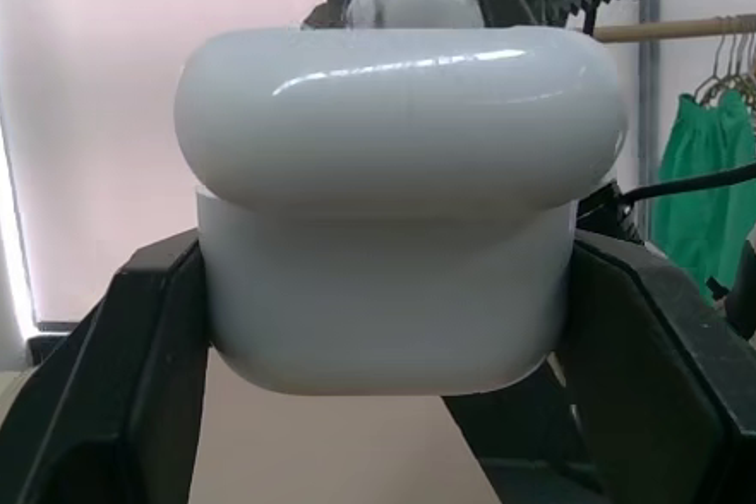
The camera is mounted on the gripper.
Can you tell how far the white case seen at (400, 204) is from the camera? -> 7.7 centimetres
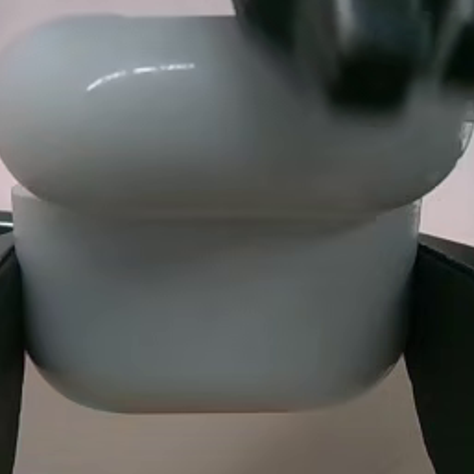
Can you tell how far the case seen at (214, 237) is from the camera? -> 8.2 centimetres
